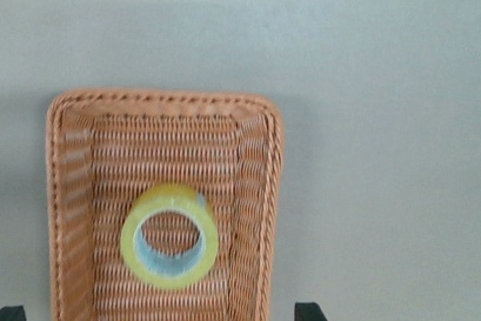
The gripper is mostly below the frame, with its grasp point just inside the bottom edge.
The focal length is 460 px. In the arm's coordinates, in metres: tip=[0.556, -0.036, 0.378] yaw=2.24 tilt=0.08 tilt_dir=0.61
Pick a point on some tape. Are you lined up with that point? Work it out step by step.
Tape: at (171, 276)
Where the gripper would land: (179, 136)
Error right in the picture ≈ -0.012 m
Error up in the picture ≈ -0.157 m
Picture right, in the arm's axes = (cos(yaw), sin(yaw)) = (cos(2.24), sin(2.24)) = (-0.620, 0.784)
Picture up, in the arm's axes = (-sin(yaw), cos(yaw)) = (-0.784, -0.620)
Move = error right * picture right + error up * picture up = -0.012 * (-0.620, 0.784) + (-0.157) * (-0.784, -0.620) = (0.131, 0.088) m
Goal = tip + move = (0.556, -0.036) + (0.131, 0.088) = (0.687, 0.052) m
Distance to move = sqrt(0.131^2 + 0.088^2) = 0.158 m
Lined up (within 0.02 m)? 0.158 >= 0.02, so no
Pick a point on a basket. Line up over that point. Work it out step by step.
Basket: at (57, 239)
Where the gripper would land: (179, 136)
Error right in the picture ≈ -0.133 m
Error up in the picture ≈ -0.102 m
Picture right, in the arm's axes = (cos(yaw), sin(yaw)) = (cos(2.24), sin(2.24)) = (-0.620, 0.784)
Picture up, in the arm's axes = (-sin(yaw), cos(yaw)) = (-0.784, -0.620)
Move = error right * picture right + error up * picture up = -0.133 * (-0.620, 0.784) + (-0.102) * (-0.784, -0.620) = (0.162, -0.041) m
Goal = tip + move = (0.556, -0.036) + (0.162, -0.041) = (0.718, -0.077) m
Distance to move = sqrt(0.162^2 + (-0.041)^2) = 0.167 m
Lined up to begin with (within 0.02 m)? 0.167 >= 0.02, so no
